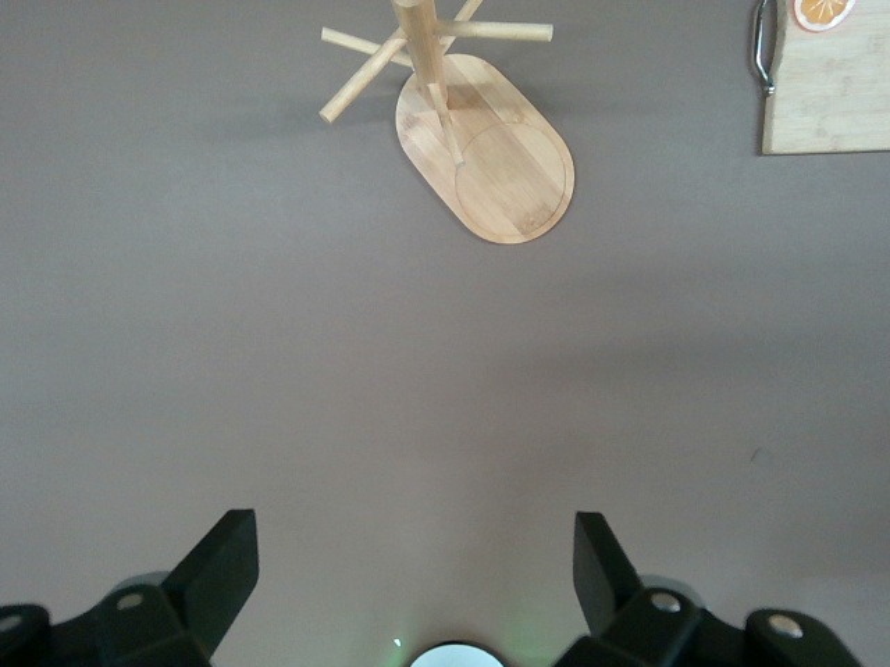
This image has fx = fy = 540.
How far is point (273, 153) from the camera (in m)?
0.595
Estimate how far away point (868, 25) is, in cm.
53.8
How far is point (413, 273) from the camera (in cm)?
61.8
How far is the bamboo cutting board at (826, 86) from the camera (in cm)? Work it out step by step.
Real size ≈ 11.7 cm
Opposite edges: (826, 31), (826, 152)
Size in the image = 152 − 31 = 121 px
Depth = focal length × real size / size in the image = 540 × 11.7 / 121 = 52.2 cm
